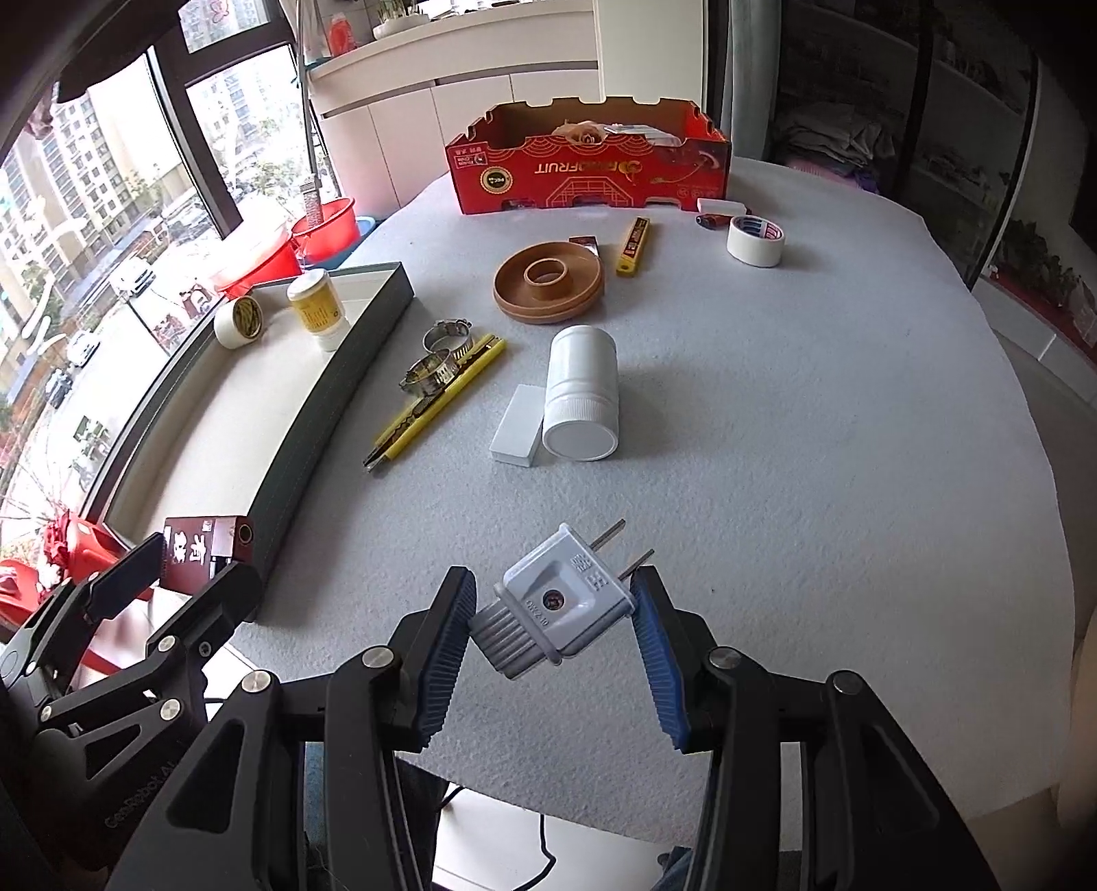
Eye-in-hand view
In camera coordinates, the white block at (515, 441) has a depth of 22.9 centimetres.
The nearer to the camera, of the red fruit carton at (508, 162) and the white plastic jar at (581, 391), is the white plastic jar.
The true width of the white plastic jar at (581, 391) is 3.7 centimetres.
